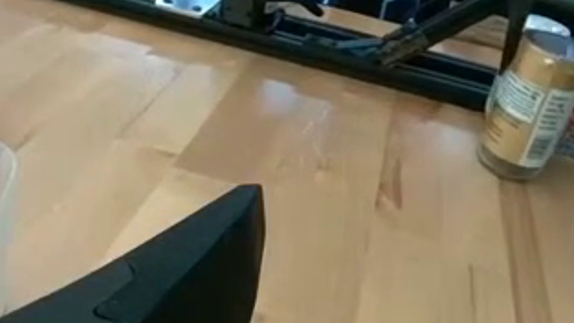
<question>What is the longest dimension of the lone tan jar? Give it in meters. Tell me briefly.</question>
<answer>around 0.121 m</answer>
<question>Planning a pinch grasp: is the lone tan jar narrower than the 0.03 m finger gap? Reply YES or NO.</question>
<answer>NO.</answer>
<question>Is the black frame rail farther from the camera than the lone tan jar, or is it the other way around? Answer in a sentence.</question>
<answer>The more distant is the black frame rail.</answer>
